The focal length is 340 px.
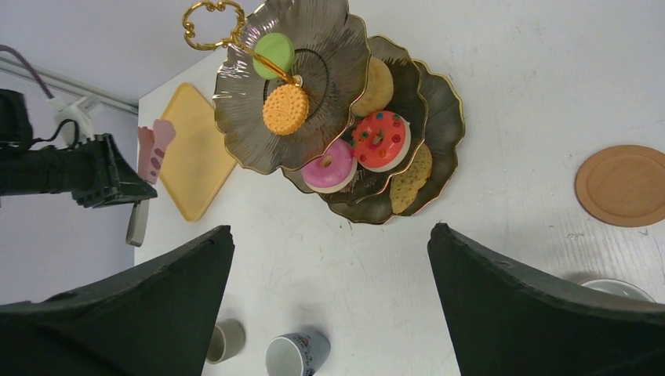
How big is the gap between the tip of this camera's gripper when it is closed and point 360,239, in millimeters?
382

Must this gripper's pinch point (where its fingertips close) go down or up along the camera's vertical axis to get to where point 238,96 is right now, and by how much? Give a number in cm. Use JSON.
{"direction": "up", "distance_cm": 11.3}

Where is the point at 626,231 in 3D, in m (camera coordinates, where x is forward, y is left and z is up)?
(0.365, -0.319, -0.044)

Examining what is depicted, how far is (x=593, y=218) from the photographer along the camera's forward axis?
1.252 feet

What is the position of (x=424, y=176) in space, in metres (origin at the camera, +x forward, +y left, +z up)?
(0.444, -0.120, 0.019)

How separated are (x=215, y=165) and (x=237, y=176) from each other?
7.1 centimetres

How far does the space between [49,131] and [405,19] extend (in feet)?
2.663

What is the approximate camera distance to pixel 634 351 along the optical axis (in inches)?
2.03

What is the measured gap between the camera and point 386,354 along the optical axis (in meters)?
0.476

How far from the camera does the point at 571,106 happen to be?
0.408 meters

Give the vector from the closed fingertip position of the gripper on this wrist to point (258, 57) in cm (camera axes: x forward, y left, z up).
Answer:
(12.5, 6.0, 12.7)

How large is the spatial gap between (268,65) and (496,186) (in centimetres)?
32.3

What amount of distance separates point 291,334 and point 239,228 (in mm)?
260

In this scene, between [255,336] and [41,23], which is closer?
[255,336]

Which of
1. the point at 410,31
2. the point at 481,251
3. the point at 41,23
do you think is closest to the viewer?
the point at 481,251

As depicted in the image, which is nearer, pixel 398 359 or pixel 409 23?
pixel 398 359

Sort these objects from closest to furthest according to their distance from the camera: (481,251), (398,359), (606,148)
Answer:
(481,251) → (606,148) → (398,359)

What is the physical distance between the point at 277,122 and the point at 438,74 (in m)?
0.304

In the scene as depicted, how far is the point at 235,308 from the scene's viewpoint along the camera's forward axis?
0.634m

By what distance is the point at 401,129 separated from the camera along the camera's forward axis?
355mm

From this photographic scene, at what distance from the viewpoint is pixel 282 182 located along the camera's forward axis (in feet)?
2.047

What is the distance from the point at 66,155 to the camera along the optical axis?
0.440 metres

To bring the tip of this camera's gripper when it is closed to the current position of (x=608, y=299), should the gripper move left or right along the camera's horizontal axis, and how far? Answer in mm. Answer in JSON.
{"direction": "right", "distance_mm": 60}

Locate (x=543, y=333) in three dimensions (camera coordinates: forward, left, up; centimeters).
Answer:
(6.9, -4.3, -2.9)

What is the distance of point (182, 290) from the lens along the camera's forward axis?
10.0 centimetres

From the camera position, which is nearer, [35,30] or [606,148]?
[606,148]

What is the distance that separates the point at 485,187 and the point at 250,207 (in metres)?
0.420
